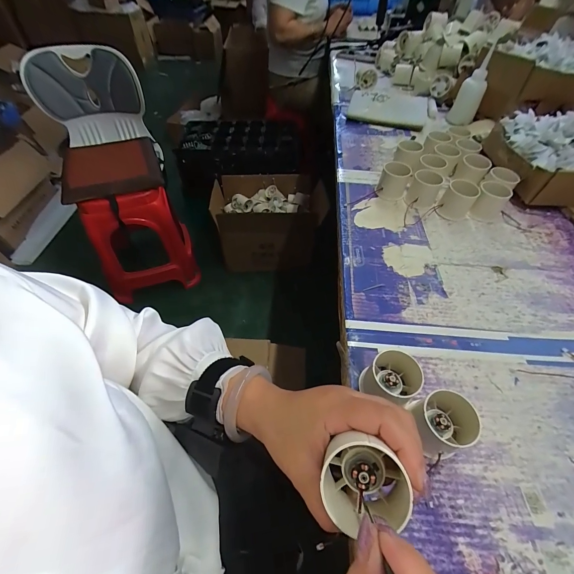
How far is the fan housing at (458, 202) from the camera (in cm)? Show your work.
Edges: (469, 181), (446, 219)
True span ≈ 7.7 cm
Span in the image = sqrt((469 - 446)^2 + (219 - 181)^2) = 44 px
Focal length ≈ 290 px
Depth = focal length * true span / span in the image = 290 * 7.7 / 44 = 50.8 cm
